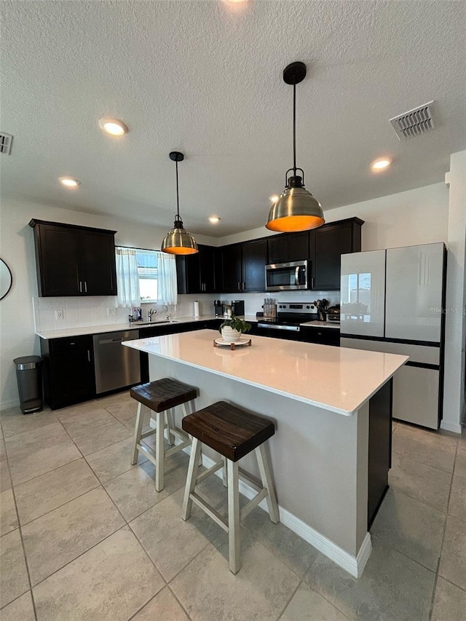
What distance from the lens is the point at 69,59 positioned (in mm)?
1294

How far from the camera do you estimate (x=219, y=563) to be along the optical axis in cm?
134

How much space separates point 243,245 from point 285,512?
3.99m

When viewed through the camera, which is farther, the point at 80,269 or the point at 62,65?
the point at 80,269

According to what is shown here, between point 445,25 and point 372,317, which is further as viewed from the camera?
point 372,317

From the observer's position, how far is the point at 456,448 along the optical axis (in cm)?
227

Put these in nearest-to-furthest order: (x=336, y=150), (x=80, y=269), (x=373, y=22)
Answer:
(x=373, y=22) < (x=336, y=150) < (x=80, y=269)

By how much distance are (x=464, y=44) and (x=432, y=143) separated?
38.3 inches

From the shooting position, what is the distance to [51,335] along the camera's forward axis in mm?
3170

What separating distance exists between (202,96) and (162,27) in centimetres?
42

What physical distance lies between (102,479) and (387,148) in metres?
3.54

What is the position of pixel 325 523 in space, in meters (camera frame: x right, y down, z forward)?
(0.50, 1.15, 1.37)

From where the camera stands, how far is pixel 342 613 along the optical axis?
112cm

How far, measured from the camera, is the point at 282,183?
2832mm

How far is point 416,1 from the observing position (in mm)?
1074

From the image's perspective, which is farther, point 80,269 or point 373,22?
point 80,269

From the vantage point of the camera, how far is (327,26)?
1162mm

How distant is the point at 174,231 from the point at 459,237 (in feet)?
8.72

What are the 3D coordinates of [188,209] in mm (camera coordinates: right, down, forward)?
(-633, -1455, 3662)

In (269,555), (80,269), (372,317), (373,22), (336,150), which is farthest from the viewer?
(80,269)

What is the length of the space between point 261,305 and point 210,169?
9.38 feet

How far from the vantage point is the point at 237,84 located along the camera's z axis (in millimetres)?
1457

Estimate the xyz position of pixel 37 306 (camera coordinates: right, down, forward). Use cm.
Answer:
(-262, -5, 342)
